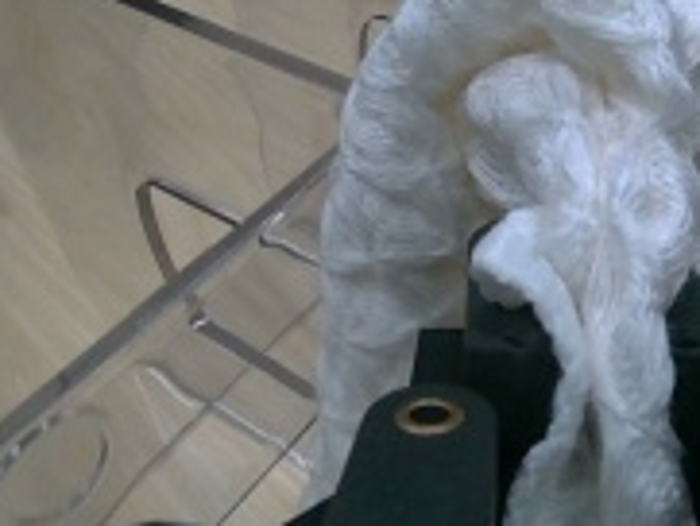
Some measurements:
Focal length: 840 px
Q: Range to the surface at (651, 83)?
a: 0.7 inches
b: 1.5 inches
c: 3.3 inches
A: c
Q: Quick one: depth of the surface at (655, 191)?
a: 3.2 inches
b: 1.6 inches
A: a
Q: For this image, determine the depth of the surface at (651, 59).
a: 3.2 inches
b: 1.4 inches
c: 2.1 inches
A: a
